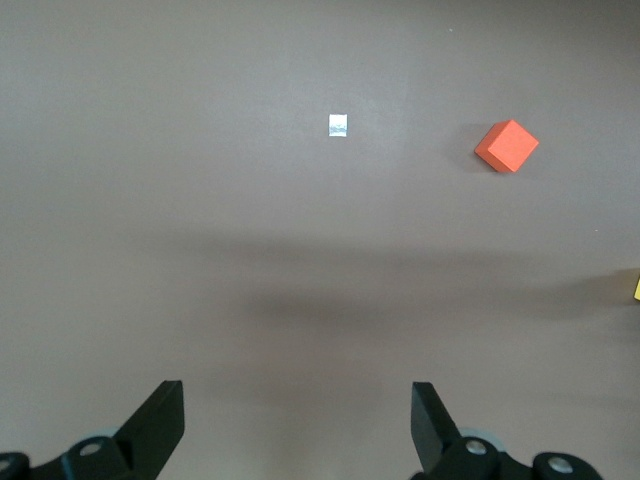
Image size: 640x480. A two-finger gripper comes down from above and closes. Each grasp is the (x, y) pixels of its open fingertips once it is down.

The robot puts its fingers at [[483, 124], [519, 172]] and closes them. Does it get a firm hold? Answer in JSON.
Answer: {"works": true}

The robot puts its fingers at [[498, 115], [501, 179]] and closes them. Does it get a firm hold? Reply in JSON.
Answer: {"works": true}

